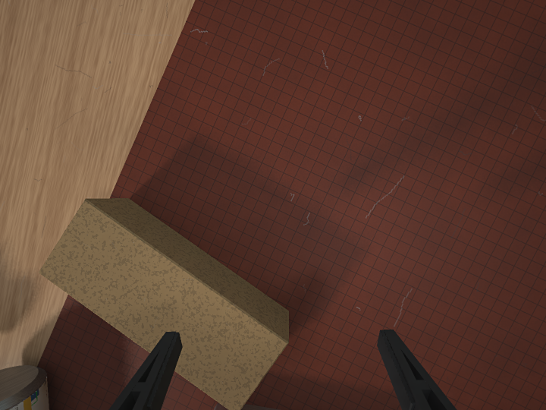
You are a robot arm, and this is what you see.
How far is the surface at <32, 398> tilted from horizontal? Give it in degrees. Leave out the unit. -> 89
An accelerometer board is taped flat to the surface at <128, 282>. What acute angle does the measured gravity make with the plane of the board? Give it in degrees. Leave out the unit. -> 90
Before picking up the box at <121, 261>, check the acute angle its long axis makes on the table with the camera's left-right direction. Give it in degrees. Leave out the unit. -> 34
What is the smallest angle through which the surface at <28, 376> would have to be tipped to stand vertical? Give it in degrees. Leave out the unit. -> 0
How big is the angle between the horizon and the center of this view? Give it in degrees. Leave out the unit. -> 86
